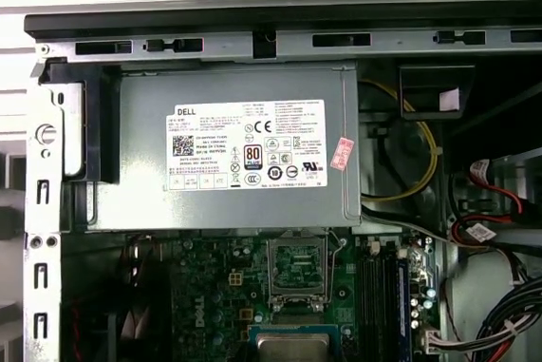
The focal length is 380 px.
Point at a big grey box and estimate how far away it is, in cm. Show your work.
Location: (136, 203)
Edge pixels: (221, 66), (225, 227)
Span in pixels = √((225 - 221)² + (227 - 66)²) = 161 px
True span ≈ 7.9 cm
Depth = focal length × true span / span in pixels = 380 × 7.9 / 161 = 18.6 cm
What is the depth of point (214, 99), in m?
0.184
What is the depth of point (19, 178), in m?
0.307
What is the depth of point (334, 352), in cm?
15.1
